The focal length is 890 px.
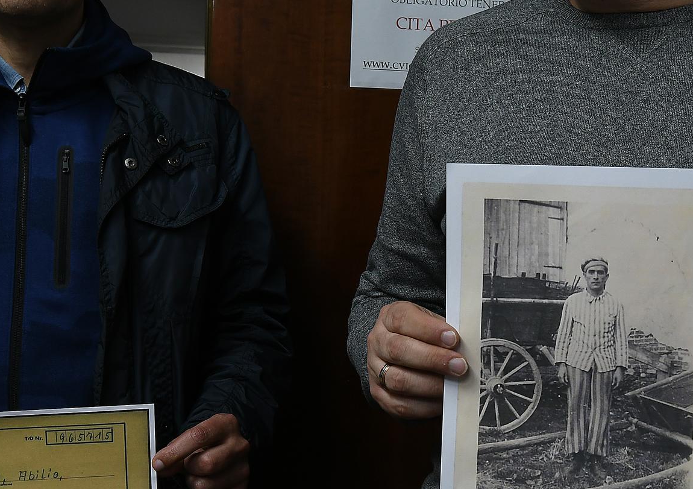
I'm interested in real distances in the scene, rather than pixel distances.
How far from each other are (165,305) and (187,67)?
7614 millimetres

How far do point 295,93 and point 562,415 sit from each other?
1094mm

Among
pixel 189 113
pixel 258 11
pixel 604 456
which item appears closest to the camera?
pixel 604 456

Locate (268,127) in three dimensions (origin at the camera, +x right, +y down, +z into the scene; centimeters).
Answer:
(-16, -24, 180)

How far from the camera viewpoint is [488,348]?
88cm

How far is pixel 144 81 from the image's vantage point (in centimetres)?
150

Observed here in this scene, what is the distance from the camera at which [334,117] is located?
1807 millimetres

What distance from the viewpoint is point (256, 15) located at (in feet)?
5.87

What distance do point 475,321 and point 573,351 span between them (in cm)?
10

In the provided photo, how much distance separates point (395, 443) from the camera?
183 centimetres

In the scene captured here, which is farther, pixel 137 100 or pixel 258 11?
pixel 258 11

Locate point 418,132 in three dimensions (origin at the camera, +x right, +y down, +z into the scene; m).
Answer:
(0.09, -0.14, 1.12)

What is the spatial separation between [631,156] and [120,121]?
0.81m

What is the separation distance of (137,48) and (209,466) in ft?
2.32

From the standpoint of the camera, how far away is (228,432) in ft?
4.21

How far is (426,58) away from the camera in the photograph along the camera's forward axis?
1172 mm

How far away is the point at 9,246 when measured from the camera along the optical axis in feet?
4.52

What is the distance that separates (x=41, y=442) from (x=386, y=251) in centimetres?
49

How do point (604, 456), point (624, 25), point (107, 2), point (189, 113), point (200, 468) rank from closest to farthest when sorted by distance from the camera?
point (604, 456) → point (624, 25) → point (200, 468) → point (189, 113) → point (107, 2)

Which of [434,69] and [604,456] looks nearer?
[604,456]

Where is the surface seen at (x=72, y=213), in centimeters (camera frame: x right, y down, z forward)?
(-42, -5, 139)

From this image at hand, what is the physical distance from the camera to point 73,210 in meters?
1.39

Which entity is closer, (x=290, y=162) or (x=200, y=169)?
(x=200, y=169)
